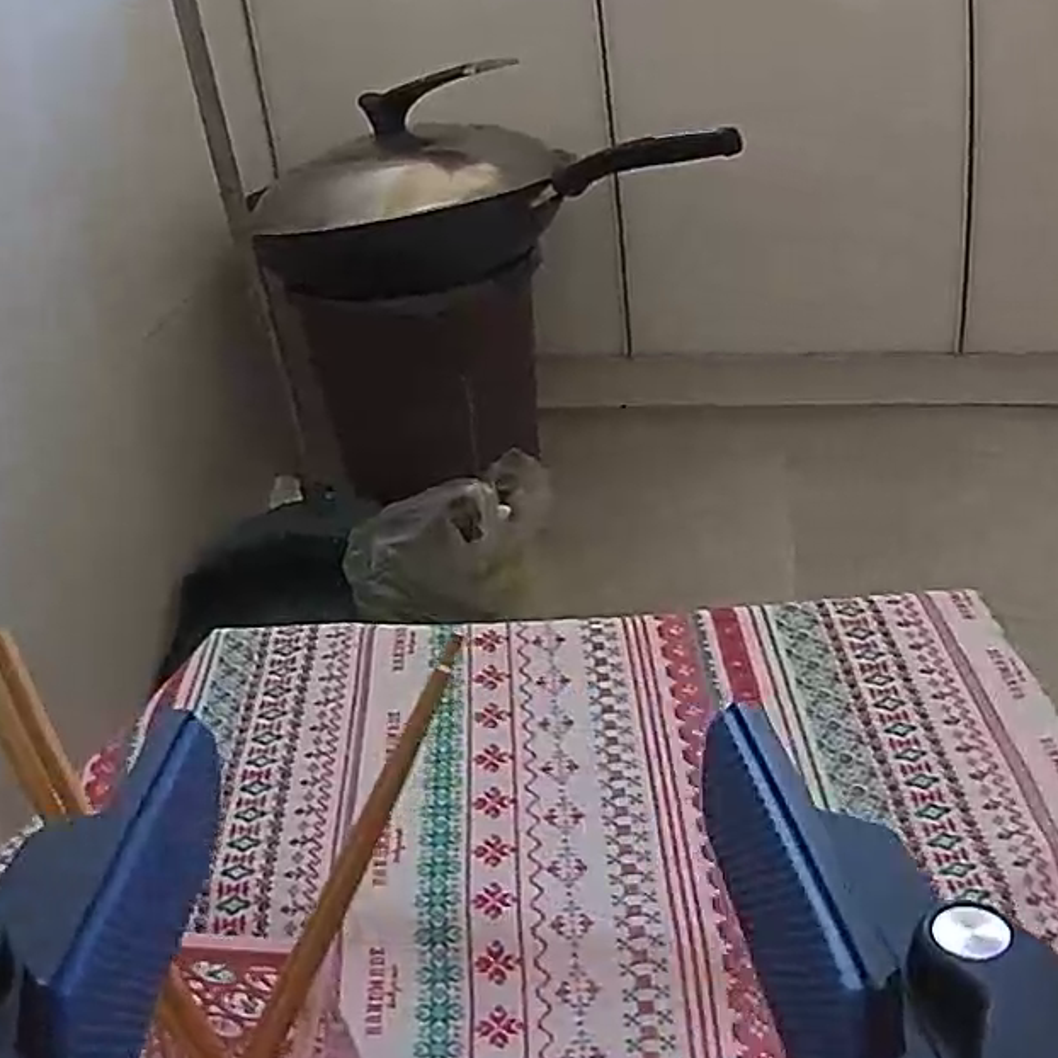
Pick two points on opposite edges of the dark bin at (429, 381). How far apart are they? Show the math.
Physical size ≈ 21.7 cm
Opposite edges: (323, 400), (535, 363)
Apparent size = √((535 − 323)² + (400 − 363)²) = 215 px
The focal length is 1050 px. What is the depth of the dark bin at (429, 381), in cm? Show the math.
Distance from the camera = focal length × physical size ÷ apparent size = 1050 × 21.7 ÷ 215 = 106.0 cm
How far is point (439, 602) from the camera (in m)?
0.874
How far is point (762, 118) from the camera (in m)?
1.057
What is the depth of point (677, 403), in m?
1.276
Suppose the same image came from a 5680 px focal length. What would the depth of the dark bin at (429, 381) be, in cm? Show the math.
Distance from the camera = focal length × physical size ÷ apparent size = 5680 × 21.7 ÷ 215 = 573.3 cm
